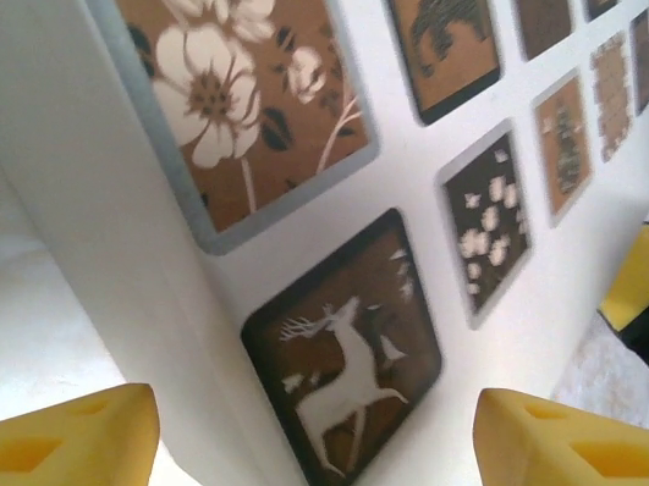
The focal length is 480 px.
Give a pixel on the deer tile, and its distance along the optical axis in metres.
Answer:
(345, 360), 0.079 metres

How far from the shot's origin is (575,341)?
0.513 ft

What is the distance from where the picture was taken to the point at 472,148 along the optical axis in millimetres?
105

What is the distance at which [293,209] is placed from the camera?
0.070 meters

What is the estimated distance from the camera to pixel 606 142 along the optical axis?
0.171m

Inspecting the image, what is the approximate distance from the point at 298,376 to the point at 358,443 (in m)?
0.020

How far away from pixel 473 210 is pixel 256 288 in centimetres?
6.0

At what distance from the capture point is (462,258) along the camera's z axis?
104 millimetres

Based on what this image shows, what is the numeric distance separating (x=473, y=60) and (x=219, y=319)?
0.079 meters

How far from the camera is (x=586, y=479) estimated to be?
0.062 metres

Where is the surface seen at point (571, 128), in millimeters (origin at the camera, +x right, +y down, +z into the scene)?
(75, -35, 146)

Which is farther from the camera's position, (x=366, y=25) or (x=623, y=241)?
(x=623, y=241)

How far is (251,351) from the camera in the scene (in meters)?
0.067

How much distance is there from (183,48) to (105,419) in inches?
2.25

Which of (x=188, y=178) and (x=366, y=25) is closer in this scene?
(x=188, y=178)

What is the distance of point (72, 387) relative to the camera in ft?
0.419

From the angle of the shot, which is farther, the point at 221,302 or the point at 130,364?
the point at 130,364

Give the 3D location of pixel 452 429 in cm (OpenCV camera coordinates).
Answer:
(2.8, 4.1, 10.5)
